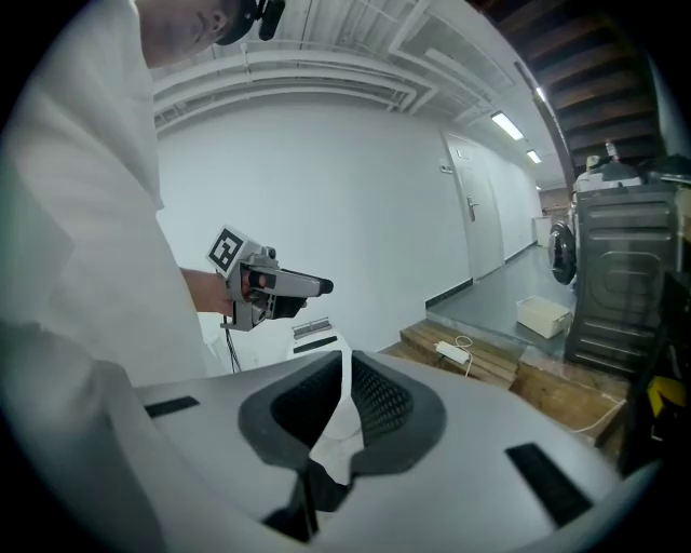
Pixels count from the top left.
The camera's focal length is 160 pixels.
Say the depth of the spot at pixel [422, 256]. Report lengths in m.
1.54
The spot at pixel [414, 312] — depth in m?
1.54
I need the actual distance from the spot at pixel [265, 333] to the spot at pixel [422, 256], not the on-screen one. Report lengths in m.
1.56
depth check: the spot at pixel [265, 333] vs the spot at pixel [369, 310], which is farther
spot at pixel [369, 310]
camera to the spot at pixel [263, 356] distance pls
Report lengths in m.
1.10
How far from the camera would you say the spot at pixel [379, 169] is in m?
1.34
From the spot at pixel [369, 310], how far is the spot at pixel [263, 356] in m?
0.94
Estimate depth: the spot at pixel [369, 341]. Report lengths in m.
1.40
